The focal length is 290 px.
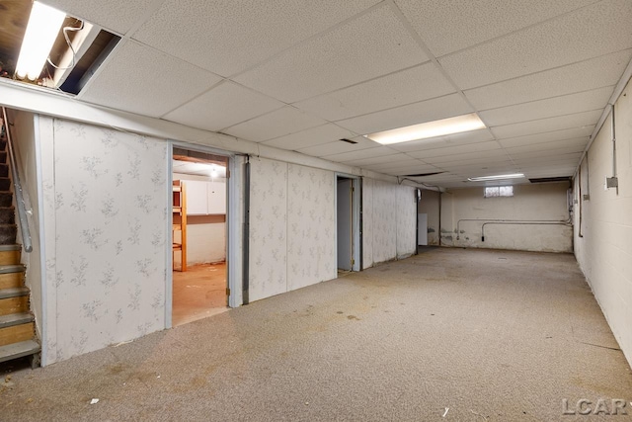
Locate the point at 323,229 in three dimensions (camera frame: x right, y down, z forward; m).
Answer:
(0.13, 0.32, 5.06)

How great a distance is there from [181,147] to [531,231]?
10234 millimetres

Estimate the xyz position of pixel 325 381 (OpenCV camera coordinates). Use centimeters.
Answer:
(7, 121, 207)

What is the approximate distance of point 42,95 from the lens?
7.20 ft

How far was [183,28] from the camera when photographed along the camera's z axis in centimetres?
147

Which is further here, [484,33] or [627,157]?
[627,157]

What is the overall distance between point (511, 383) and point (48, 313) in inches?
137

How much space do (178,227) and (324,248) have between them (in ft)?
10.7

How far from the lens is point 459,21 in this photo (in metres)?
1.41

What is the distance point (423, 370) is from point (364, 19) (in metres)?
2.34

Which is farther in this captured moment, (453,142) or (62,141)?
(453,142)

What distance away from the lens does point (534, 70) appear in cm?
188

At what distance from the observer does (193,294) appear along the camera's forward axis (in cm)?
435

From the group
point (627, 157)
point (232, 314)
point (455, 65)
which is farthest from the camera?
point (232, 314)

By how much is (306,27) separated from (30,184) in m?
2.69

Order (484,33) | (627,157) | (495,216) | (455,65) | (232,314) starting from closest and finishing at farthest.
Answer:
(484,33)
(455,65)
(627,157)
(232,314)
(495,216)

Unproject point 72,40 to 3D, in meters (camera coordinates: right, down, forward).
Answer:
(-1.47, -1.03, 1.77)

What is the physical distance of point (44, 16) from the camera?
1.54m

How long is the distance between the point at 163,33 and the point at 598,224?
4745 millimetres

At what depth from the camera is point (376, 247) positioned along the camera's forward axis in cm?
652

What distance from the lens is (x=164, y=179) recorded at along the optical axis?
2.97 metres

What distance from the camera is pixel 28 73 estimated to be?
81.7 inches
